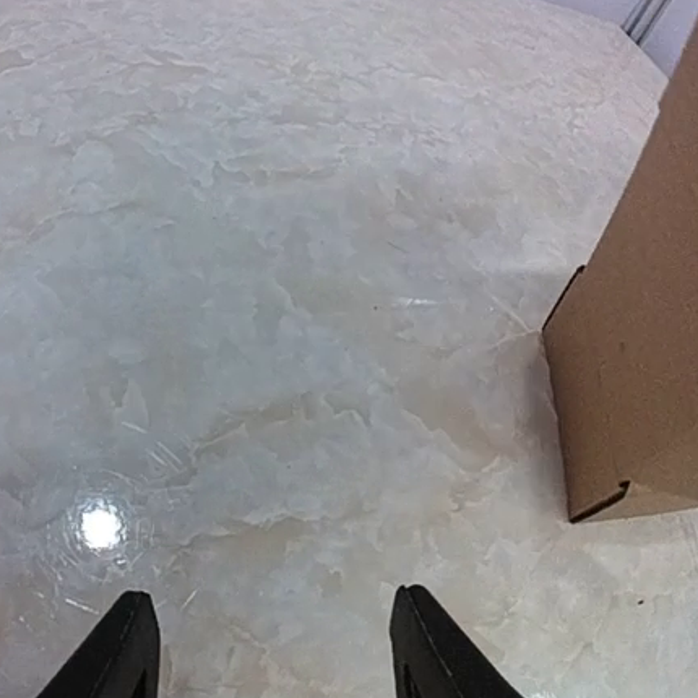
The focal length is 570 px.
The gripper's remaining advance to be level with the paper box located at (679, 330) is 91 millimetres.
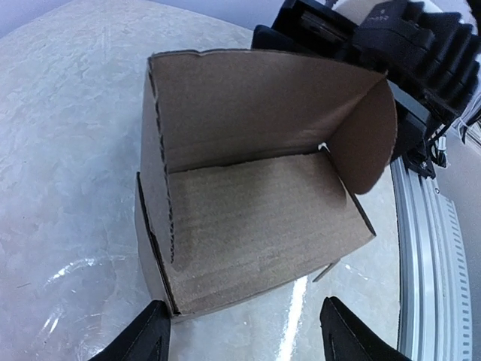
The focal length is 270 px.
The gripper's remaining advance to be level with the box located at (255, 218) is 33 millimetres.
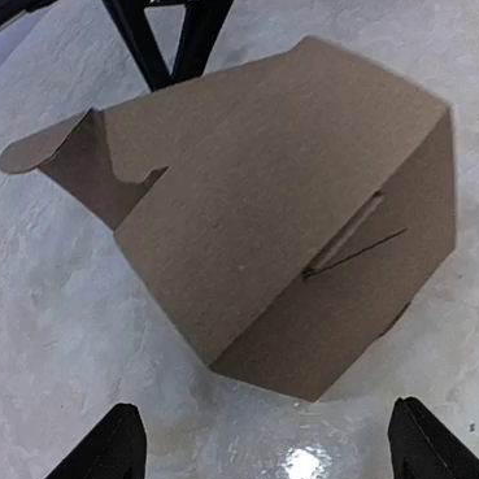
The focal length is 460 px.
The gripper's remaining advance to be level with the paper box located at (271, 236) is 45 millimetres.
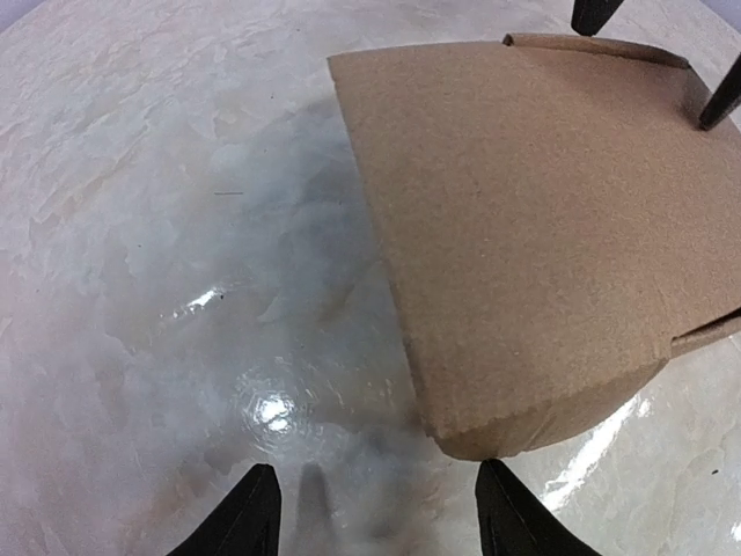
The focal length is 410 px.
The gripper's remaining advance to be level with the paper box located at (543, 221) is 18 millimetres.
